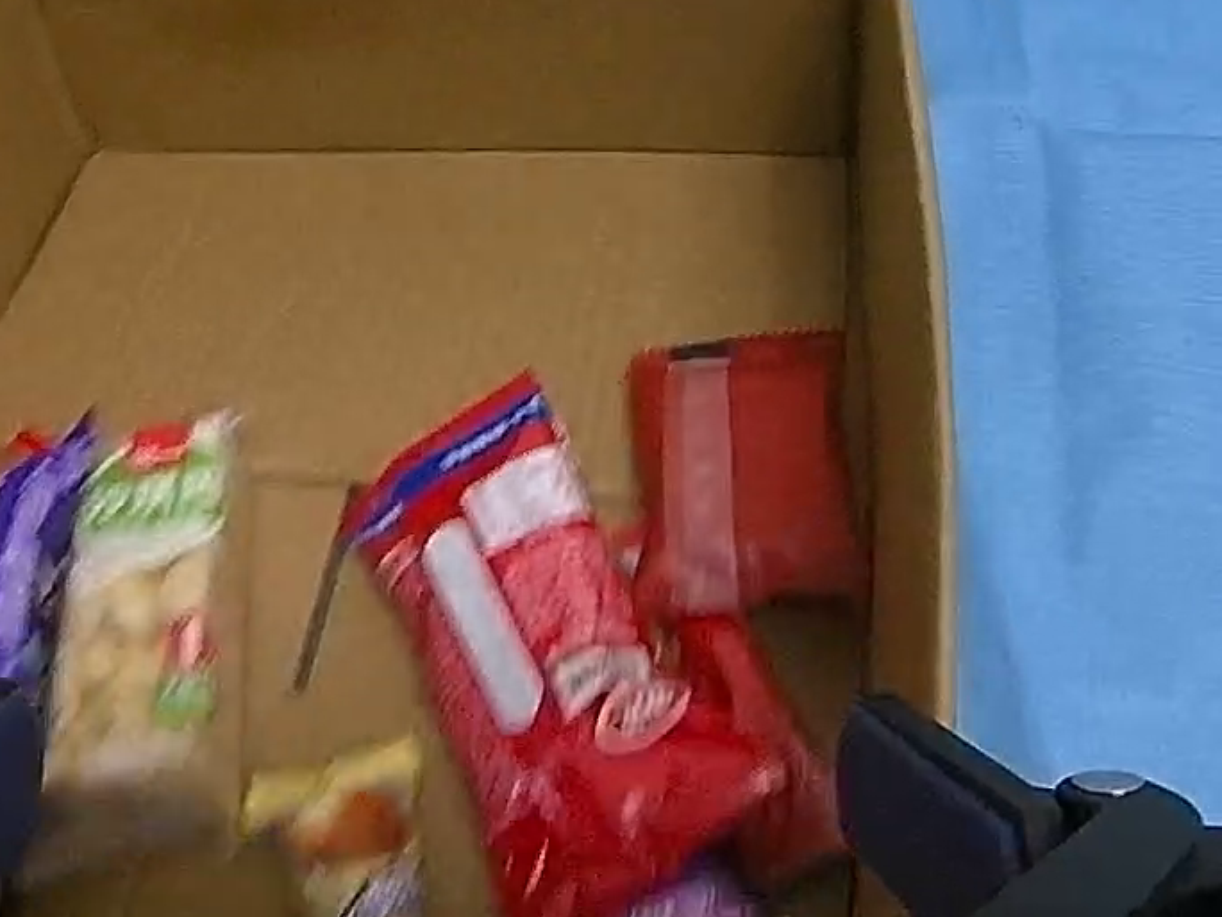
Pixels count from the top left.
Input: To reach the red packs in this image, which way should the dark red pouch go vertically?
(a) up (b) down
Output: b
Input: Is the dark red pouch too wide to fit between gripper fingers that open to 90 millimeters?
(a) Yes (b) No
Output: b
